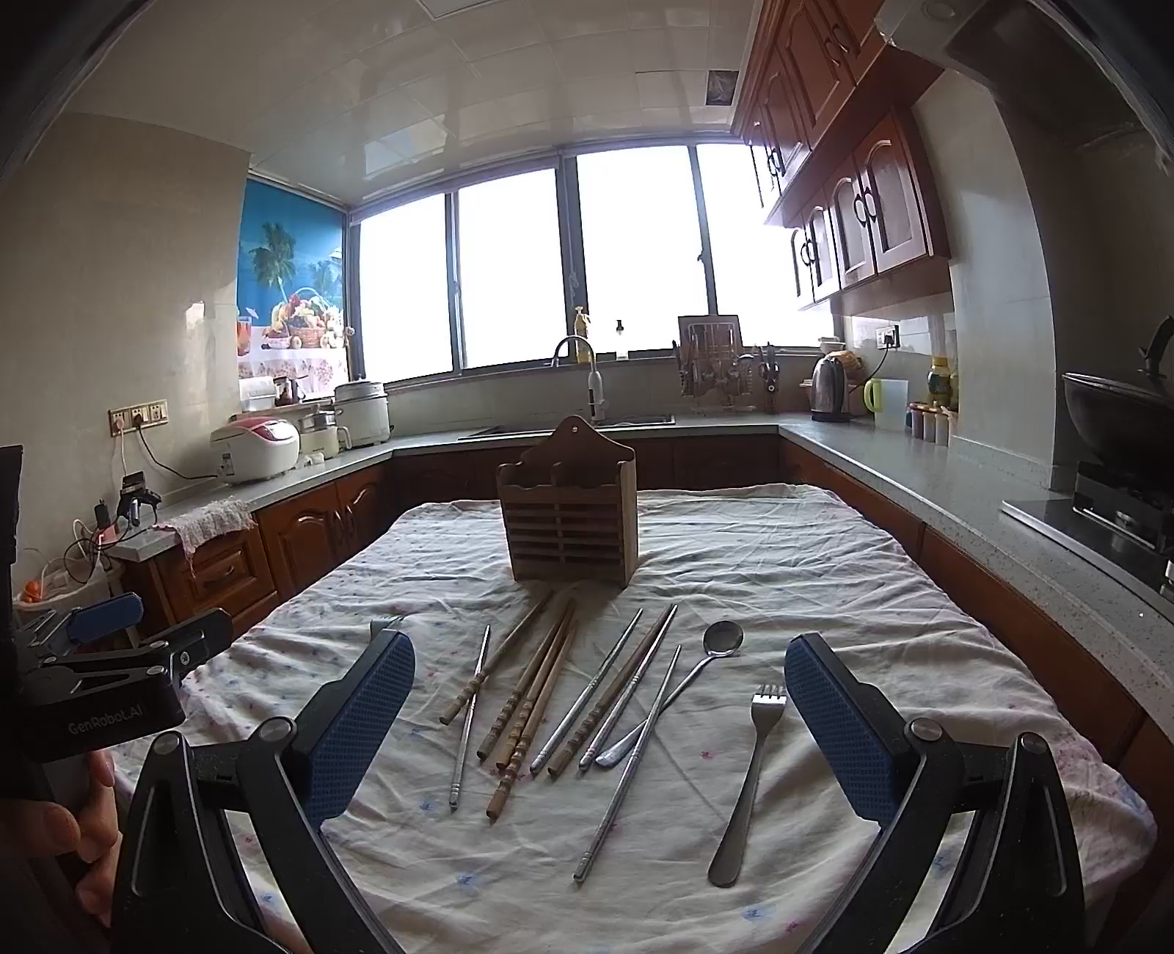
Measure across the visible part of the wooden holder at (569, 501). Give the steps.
Physical size ≈ 19.0 cm
Edge pixels: (564, 419), (570, 578)
Size in pixels = √((570 − 564)² + (578 − 419)²) = 159 px
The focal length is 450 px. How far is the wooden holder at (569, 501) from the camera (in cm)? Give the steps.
Depth = focal length × physical size / size in pixels = 450 × 19.0 / 159 = 53.8 cm
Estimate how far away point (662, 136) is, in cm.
175.9
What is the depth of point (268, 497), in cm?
101.8
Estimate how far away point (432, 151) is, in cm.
169.7
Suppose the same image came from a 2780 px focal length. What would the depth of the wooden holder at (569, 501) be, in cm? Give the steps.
Depth = focal length × physical size / size in pixels = 2780 × 19.0 / 159 = 332.2 cm
